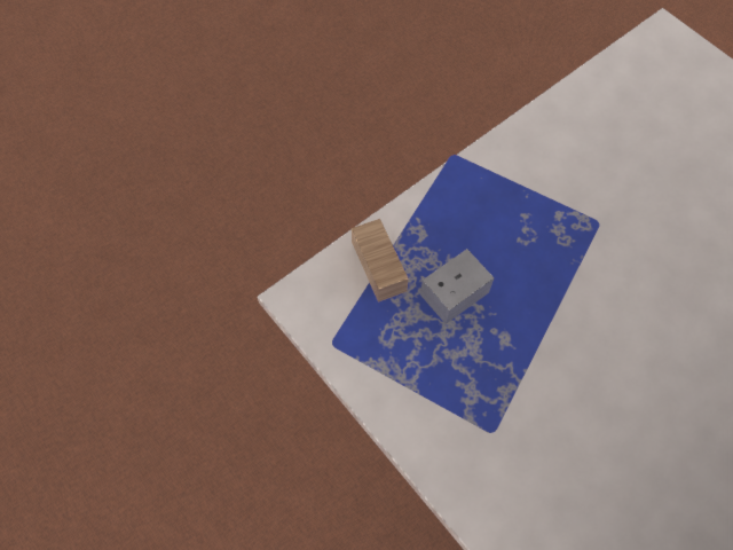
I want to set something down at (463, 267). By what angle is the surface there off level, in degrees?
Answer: About 0°
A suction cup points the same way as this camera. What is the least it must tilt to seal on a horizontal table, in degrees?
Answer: About 26°
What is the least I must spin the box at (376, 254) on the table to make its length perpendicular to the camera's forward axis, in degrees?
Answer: About 68°
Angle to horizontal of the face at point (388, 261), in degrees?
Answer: About 0°
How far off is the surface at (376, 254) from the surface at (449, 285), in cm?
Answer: About 12cm
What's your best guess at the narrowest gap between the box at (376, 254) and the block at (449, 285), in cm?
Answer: About 2cm
